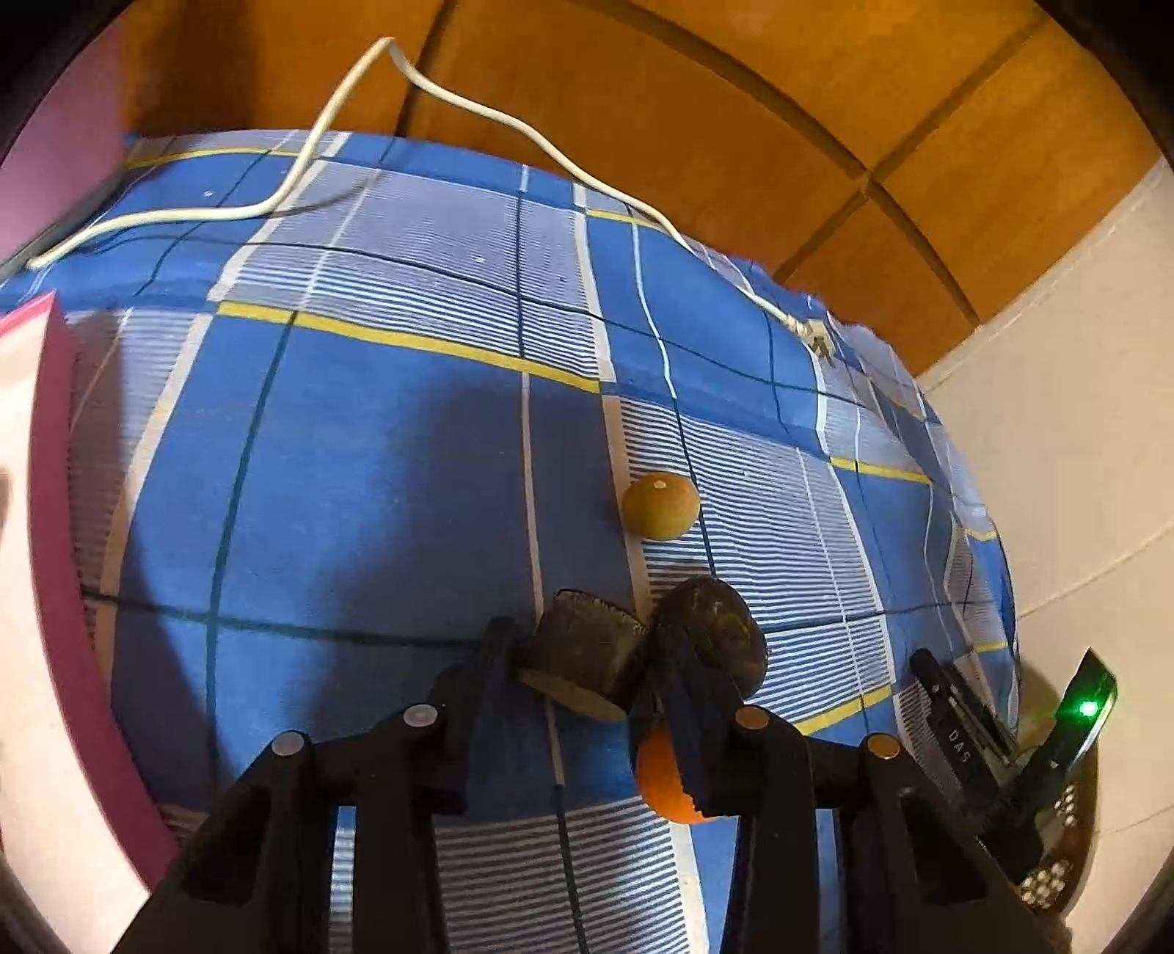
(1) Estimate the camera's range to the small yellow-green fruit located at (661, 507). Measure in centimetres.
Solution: 15.6
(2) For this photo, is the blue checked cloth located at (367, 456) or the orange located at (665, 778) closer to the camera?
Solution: orange
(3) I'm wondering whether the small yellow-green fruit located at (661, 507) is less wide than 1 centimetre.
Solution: no
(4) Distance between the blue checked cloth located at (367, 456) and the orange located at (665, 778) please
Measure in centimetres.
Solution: 12.8
